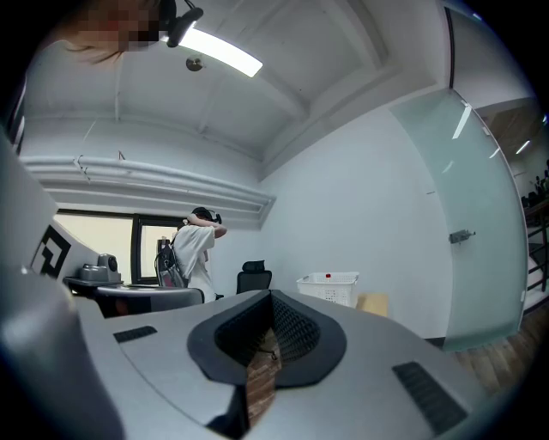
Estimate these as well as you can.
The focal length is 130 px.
depth reading for the spot at pixel (x=316, y=202) (m) = 1.59
distance from camera to the spot at pixel (x=208, y=163) (m) = 1.89
the spot at pixel (x=362, y=147) camera range (m) = 1.16
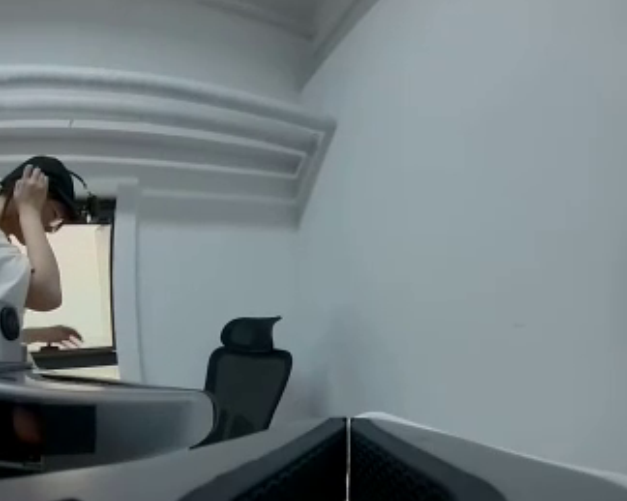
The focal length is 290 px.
depth reading for the spot at pixel (x=513, y=428) (m) = 0.62
distance from camera to the spot at pixel (x=244, y=395) (m) = 1.14
the spot at pixel (x=318, y=62) camera range (m) = 1.92
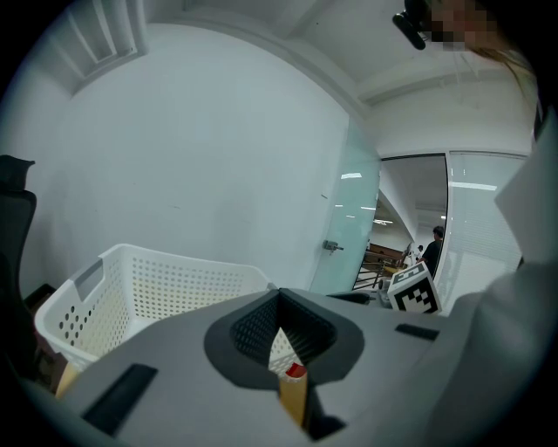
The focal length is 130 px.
depth reading for the spot at pixel (x=293, y=177) (m) = 0.97
distance from camera to the spot at pixel (x=183, y=192) (m) = 0.64
the spot at pixel (x=227, y=253) camera range (m) = 0.82
